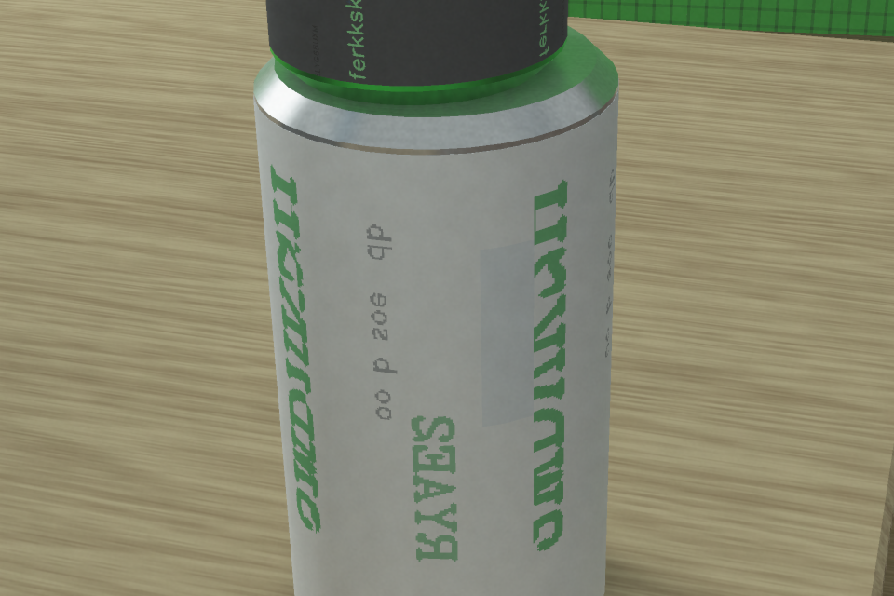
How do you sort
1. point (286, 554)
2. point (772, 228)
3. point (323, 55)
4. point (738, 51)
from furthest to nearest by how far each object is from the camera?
point (738, 51) > point (772, 228) > point (286, 554) > point (323, 55)

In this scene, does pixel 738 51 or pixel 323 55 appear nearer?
pixel 323 55

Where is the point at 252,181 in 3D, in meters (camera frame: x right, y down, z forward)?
(-0.064, -0.039, 0.552)

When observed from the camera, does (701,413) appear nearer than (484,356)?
No

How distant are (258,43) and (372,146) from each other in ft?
1.337

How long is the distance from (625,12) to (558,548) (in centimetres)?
285.3

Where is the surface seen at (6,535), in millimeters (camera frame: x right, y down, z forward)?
(-100, 54, 381)

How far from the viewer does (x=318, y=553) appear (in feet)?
1.072

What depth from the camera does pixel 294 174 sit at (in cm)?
28.8

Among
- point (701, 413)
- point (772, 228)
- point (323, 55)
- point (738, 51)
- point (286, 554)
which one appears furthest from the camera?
point (738, 51)

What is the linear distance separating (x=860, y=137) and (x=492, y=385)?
1.032 feet

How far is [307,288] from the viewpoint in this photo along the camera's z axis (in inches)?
11.69

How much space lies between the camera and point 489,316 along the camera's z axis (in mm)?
290

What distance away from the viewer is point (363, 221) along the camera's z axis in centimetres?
28.3

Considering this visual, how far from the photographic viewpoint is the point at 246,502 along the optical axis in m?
0.391

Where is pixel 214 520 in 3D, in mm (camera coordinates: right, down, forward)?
(-54, 51, 385)

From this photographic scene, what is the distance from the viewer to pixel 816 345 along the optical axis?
44.9cm

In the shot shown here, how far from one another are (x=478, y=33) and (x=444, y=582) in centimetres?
10.6

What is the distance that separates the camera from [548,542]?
31.9cm

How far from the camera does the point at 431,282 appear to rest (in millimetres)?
285

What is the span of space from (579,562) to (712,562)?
0.050 metres

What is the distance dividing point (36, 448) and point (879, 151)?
301 millimetres
